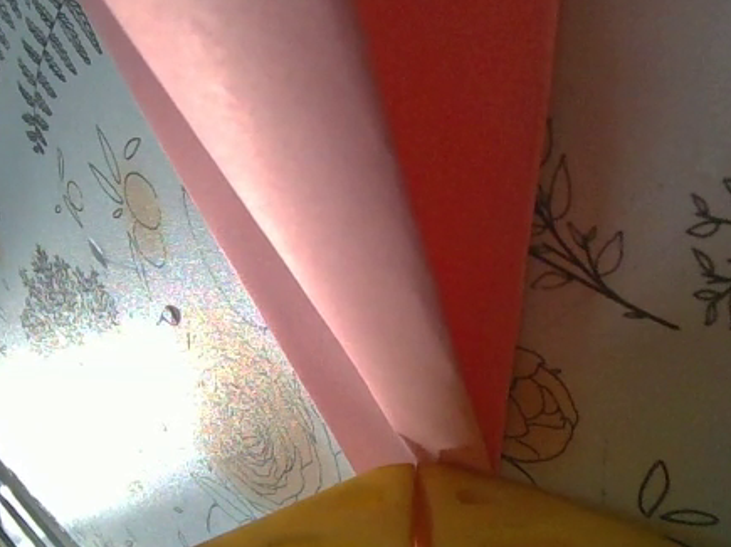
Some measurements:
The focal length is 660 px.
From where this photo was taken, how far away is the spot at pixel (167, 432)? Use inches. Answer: 5.7
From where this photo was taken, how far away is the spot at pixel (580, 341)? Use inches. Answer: 2.7
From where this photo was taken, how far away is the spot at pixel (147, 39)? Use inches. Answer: 3.7
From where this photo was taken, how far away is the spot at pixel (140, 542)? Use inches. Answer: 7.1
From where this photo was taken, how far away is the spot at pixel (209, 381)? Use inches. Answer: 4.9
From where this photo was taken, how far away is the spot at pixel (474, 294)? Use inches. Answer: 2.9
